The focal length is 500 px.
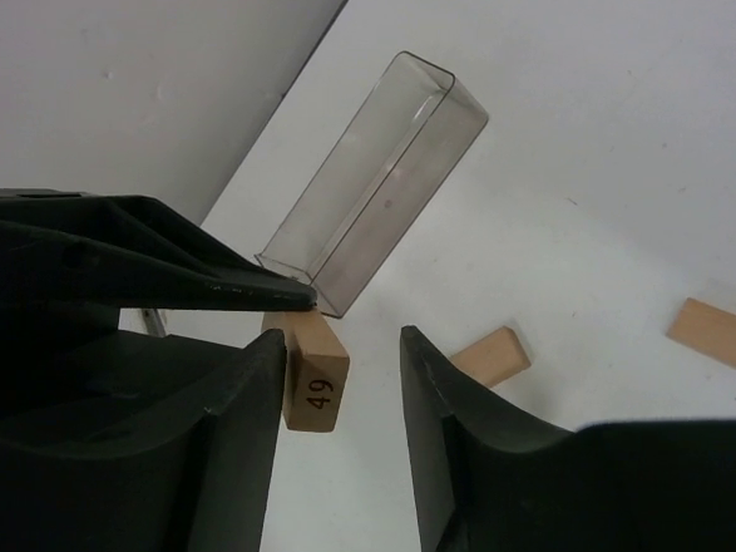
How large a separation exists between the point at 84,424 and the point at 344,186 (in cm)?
36.3

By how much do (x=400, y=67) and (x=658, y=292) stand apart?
0.887 ft

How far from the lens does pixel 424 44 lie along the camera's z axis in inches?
19.18

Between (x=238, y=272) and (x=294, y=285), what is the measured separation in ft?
0.067

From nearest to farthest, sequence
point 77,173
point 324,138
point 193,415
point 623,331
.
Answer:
point 193,415
point 623,331
point 324,138
point 77,173

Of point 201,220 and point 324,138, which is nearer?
point 324,138

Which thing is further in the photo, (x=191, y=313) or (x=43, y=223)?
(x=191, y=313)

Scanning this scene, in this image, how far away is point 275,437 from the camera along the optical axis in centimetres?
12.2

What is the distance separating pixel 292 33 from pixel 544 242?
49.5cm

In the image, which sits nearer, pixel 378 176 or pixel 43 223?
pixel 43 223

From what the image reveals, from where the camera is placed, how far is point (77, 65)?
0.556 metres

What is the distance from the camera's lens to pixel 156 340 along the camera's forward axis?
0.610 feet

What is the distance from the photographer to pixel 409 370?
0.115 meters

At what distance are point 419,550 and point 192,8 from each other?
61.9 centimetres

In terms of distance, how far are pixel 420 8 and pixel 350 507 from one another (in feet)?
1.571

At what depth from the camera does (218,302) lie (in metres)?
0.159

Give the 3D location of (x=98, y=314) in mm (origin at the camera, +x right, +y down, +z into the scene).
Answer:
(-103, 15, 186)

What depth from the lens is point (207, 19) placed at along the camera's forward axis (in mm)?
601

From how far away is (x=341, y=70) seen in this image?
22.15 inches

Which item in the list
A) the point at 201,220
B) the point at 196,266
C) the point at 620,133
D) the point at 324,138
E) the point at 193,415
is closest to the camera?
the point at 193,415

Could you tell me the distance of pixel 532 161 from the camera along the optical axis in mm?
379

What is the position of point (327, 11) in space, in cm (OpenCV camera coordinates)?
(-5.5, -36.4, 67.6)

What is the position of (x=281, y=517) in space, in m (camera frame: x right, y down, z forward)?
(-0.079, 0.219, 0.447)
